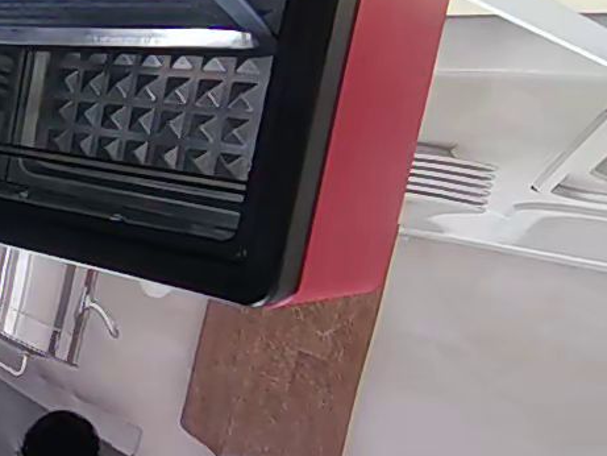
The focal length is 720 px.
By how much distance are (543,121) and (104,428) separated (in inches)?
17.75

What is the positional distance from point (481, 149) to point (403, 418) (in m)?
0.20

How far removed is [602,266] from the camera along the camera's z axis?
1.801ft

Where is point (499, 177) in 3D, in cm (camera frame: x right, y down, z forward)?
(12.7, -3.4, 57.0)

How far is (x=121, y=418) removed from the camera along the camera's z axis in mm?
675

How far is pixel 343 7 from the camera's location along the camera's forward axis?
0.23 meters

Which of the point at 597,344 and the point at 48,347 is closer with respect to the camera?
the point at 597,344

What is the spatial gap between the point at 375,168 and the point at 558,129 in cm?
27.8

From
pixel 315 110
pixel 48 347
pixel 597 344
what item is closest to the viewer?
pixel 315 110

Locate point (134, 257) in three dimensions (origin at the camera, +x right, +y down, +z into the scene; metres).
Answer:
(-0.058, 0.010, 0.249)

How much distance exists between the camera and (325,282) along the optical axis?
29.4 cm

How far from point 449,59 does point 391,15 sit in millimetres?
307

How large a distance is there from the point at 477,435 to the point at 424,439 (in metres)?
0.04

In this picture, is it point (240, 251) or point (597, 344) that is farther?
point (597, 344)

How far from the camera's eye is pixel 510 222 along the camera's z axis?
0.57 metres

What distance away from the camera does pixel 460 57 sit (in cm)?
58.6

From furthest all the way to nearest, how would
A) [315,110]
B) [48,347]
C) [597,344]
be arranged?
1. [48,347]
2. [597,344]
3. [315,110]

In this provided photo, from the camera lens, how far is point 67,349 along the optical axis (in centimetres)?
70.9

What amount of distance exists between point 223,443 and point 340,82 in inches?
18.04

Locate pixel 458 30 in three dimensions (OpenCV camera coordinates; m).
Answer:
(0.103, -0.141, 0.588)

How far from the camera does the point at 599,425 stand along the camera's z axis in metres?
0.55

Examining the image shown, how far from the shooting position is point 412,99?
0.36 meters
